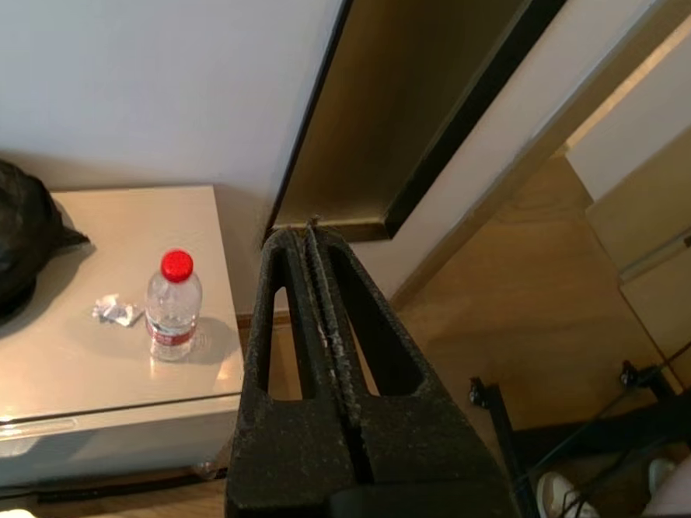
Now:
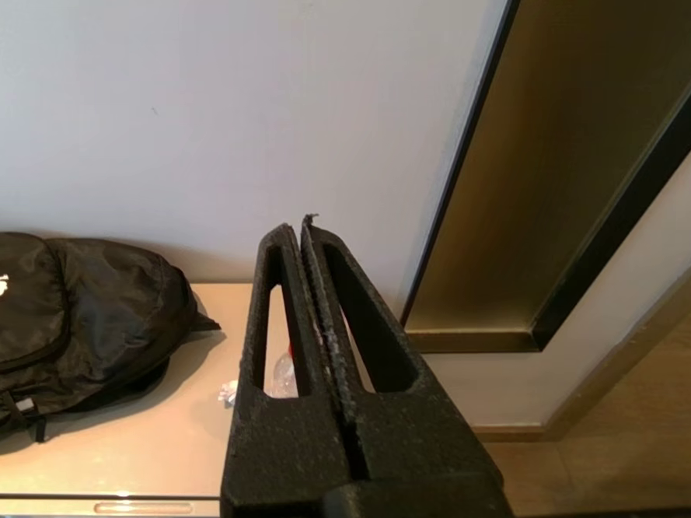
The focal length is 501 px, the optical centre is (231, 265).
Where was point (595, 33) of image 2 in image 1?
out of view
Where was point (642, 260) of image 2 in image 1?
[476, 157]
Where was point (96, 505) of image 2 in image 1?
out of view
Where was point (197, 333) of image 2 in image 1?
[64, 248]
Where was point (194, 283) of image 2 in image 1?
[55, 192]
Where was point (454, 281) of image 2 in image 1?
[319, 181]
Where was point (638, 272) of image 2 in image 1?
[472, 168]
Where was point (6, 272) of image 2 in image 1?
out of view
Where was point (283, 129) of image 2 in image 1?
[144, 23]
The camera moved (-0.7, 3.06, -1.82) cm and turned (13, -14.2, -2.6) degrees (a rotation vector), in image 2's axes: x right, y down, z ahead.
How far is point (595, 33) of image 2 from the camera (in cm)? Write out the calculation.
Same point in image 1: out of view, so can't triangulate
Depth ≈ 51.2 cm
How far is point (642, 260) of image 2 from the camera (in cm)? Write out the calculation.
Same point in image 1: (476, 157)
Lens distortion: small
Without the rotation = (476, 157) rotated by (-13, 14.2, 2.6) degrees = (650, 280)
Shift in y = 280 − 260 = 20 px
Pixels from centre = 280 − 265 = 15 px
Depth = (focal length × move down − pixels from centre × move ahead) / shift = (501 × 3.06 − 15 × (-1.82)) / 20 = (1533.06 − (-27.3)) / 20 = 1560.36 / 20 = 78.0 cm
